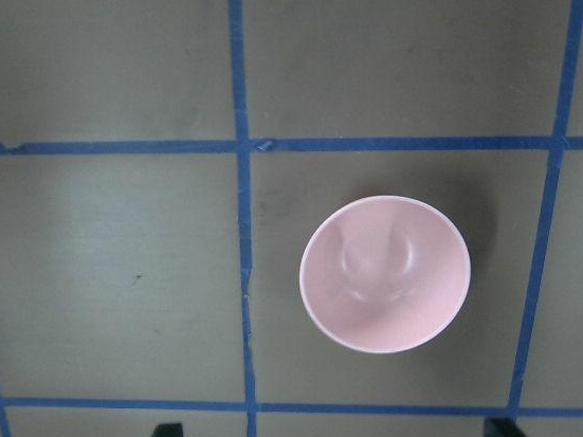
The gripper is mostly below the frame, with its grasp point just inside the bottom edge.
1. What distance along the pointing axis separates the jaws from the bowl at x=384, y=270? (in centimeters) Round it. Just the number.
24
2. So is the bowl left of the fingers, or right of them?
right
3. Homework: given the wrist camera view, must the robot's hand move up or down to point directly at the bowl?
up
